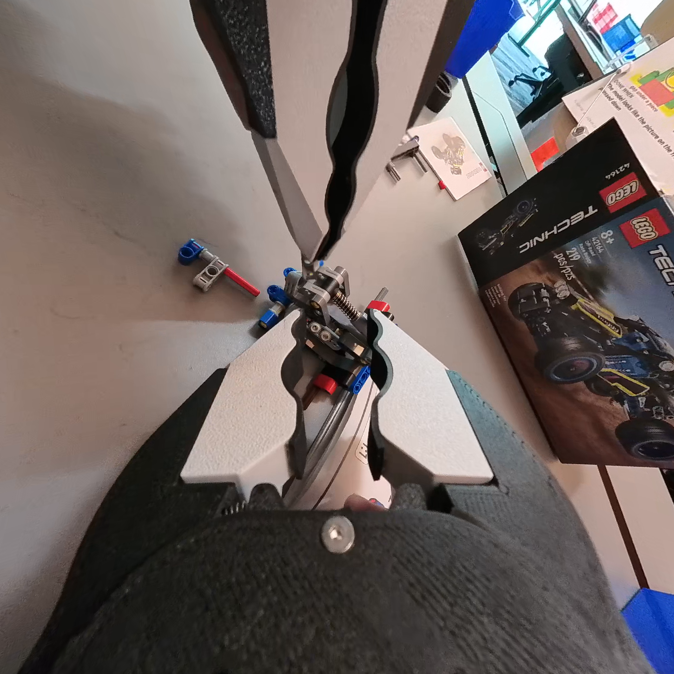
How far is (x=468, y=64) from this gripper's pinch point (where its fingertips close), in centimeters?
58.1

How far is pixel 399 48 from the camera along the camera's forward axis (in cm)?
8.9

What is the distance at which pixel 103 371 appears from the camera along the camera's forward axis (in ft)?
0.426

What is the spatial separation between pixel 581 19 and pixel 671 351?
16.168 ft

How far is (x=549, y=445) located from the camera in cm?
28.2

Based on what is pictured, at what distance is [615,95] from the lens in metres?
0.316

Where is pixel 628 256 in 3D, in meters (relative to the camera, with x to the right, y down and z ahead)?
(0.216, -0.059, 0.209)

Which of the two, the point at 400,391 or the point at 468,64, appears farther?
the point at 468,64

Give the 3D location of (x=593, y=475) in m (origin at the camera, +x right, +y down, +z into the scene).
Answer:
(0.276, 0.149, 0.304)

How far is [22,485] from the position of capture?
10.7cm

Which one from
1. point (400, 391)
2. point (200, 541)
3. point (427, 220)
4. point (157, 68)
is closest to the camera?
point (200, 541)

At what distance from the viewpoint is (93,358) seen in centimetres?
12.9

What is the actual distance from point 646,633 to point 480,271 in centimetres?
32.8

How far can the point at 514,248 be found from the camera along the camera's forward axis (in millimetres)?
271

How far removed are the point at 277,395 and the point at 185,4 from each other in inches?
13.24

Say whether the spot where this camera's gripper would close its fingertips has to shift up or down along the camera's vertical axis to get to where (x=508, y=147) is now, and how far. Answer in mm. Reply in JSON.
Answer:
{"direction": "up", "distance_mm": 330}

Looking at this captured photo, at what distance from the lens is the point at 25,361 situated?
4.65 inches

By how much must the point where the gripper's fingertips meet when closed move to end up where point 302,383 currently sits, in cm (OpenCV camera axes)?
(-2.1, 4.4, 2.3)

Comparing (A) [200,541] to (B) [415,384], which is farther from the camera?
(B) [415,384]

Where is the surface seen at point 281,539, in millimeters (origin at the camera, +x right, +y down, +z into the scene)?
(-10, 35, 49)

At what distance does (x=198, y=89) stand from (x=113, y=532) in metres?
0.274

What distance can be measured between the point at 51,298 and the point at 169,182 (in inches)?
3.71

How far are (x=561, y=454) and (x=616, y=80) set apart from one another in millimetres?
418

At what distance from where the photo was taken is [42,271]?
0.427 feet

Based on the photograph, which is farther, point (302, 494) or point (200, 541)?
point (302, 494)

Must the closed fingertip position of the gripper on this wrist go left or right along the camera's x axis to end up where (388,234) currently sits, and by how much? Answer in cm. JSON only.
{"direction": "right", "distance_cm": 4.8}

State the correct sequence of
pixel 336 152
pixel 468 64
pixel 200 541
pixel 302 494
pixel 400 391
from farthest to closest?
pixel 468 64
pixel 302 494
pixel 336 152
pixel 400 391
pixel 200 541
